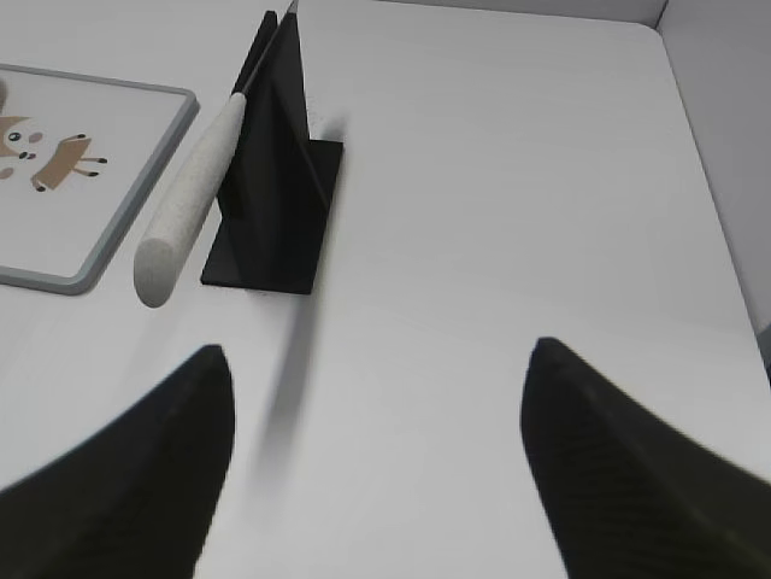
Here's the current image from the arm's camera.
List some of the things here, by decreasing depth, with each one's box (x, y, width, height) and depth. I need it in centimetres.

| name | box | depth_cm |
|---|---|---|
| white tray | [0, 65, 198, 229] | 48.8 |
| black metal bookend | [201, 12, 142, 282] | 40.7 |
| white cylindrical roll | [134, 93, 112, 215] | 26.0 |

